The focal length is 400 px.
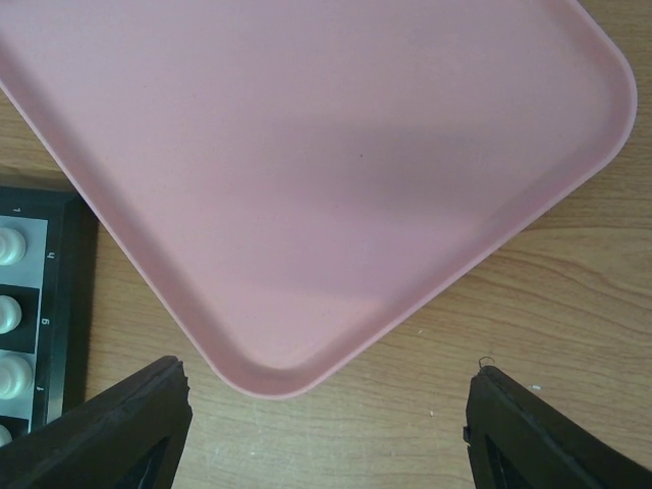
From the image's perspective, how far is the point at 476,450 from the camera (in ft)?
0.28

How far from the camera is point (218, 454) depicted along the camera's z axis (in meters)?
0.20

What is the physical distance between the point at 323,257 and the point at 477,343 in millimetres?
82

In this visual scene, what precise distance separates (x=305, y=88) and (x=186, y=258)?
10.0 centimetres

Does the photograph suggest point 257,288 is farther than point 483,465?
Yes

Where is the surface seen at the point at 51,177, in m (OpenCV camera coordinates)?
(-0.142, -0.034, 0.205)

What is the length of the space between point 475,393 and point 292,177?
13.0 centimetres

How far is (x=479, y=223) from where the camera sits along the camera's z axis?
0.18 metres

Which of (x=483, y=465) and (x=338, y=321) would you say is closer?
(x=483, y=465)

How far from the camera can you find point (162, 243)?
0.643 ft

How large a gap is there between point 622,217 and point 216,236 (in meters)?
0.19

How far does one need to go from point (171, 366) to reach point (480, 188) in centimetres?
15.0

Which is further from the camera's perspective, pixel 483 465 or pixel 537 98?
pixel 537 98

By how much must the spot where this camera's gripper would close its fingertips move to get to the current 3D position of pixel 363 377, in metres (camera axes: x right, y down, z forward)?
(0.016, 0.030, 0.094)

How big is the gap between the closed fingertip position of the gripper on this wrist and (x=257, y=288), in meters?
0.10

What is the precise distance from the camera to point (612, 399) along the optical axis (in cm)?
17.8

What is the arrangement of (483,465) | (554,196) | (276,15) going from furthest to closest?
(276,15) → (554,196) → (483,465)

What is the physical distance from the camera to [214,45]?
0.19 meters

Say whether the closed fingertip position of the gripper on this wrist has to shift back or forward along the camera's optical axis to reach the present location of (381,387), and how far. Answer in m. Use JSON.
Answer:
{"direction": "forward", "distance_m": 0.093}

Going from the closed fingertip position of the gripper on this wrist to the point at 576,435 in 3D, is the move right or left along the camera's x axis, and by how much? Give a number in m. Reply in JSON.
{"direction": "right", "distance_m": 0.037}

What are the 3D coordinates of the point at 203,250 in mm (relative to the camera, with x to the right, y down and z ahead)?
(-60, 3, 194)

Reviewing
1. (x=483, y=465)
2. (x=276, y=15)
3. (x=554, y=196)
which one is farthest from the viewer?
(x=276, y=15)

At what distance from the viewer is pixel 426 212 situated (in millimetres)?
183

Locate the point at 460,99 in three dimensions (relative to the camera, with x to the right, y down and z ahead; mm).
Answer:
(61, -66, 181)

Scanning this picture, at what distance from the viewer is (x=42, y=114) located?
7.71 inches

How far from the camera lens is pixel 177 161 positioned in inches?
7.68

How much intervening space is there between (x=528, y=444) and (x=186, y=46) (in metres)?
0.21
